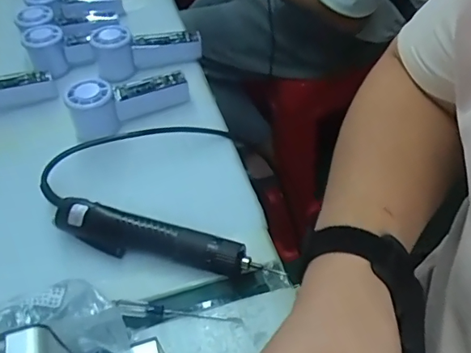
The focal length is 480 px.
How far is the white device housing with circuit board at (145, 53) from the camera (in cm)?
72.5
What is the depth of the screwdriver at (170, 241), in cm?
48.0
